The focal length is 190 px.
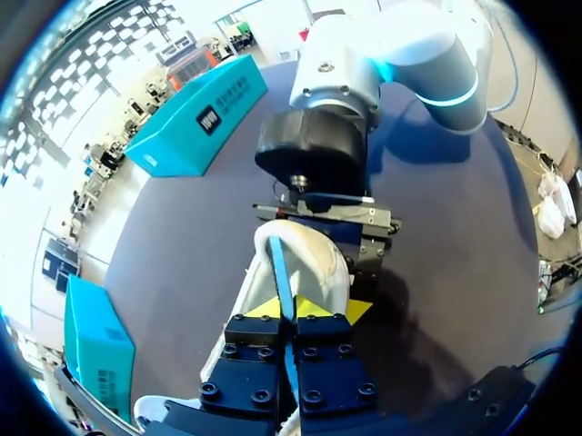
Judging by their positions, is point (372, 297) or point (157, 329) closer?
point (372, 297)

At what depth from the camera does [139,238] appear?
372 millimetres

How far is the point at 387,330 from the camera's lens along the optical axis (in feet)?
0.508

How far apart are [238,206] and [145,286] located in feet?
0.872

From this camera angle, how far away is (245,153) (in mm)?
356

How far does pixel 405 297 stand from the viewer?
0.163 meters

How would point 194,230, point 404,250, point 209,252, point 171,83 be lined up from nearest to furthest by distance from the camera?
point 404,250, point 209,252, point 194,230, point 171,83

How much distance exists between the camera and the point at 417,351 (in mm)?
131

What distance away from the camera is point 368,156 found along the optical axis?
256 millimetres

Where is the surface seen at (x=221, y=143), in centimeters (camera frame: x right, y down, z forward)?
(-15.7, -18.4, 39.8)

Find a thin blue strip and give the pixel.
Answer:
(281, 267)

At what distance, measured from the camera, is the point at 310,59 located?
14.1 centimetres

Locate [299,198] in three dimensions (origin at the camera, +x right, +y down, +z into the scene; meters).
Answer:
(0.008, -0.020, 0.159)

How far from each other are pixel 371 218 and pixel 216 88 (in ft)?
1.402

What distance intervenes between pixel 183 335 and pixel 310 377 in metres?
0.269

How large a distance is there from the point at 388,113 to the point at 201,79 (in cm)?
61.9

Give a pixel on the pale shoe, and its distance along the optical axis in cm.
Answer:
(314, 260), 10.3 cm

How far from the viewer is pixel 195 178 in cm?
38.3

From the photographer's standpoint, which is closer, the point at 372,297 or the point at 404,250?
the point at 372,297
